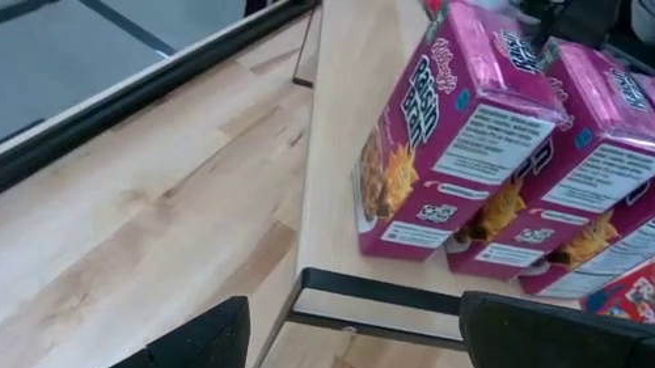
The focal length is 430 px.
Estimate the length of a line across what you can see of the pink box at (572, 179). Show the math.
Actual span ≈ 10.9 cm
Edge pixels: (530, 264), (625, 73)
Apparent span = √((625 − 530)² + (264 − 73)²) = 213 px
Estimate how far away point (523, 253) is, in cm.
24.6
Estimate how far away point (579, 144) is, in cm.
18.4
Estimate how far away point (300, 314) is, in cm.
22.7
